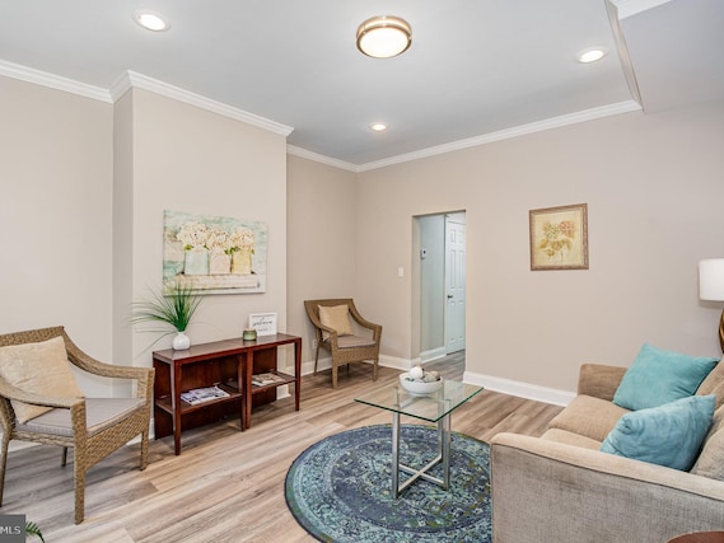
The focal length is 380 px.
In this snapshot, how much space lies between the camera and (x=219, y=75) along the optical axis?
9.40ft

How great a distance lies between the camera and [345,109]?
353cm

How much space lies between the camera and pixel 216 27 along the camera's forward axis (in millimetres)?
2297

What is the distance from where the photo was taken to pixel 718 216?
10.2 feet

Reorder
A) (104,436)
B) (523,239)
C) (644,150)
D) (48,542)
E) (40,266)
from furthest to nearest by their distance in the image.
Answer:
(523,239) > (644,150) > (40,266) > (104,436) > (48,542)

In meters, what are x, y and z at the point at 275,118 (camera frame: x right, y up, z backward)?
(-0.84, 1.48, -3.70)

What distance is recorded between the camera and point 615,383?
2.59 metres

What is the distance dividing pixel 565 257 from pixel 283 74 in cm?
302

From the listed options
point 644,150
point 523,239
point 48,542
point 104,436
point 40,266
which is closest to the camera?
point 48,542

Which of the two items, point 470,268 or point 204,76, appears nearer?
point 204,76

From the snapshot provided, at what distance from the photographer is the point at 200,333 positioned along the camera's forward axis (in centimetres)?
324

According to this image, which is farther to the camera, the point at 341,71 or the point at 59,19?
the point at 341,71

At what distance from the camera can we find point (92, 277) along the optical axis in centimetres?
300

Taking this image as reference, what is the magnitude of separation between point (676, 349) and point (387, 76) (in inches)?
125

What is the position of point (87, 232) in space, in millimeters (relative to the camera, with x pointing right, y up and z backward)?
(-2194, 315, -2969)

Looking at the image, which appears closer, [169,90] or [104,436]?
[104,436]

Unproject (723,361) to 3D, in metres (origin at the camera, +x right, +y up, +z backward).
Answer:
(1.85, -0.46, -2.07)

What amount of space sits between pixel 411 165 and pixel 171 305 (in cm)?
327

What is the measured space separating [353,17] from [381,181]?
9.86 ft

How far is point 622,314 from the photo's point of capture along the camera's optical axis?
351 cm

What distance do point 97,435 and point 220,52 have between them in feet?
8.16

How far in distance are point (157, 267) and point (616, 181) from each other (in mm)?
3990

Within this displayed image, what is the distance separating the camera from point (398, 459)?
2.39 metres
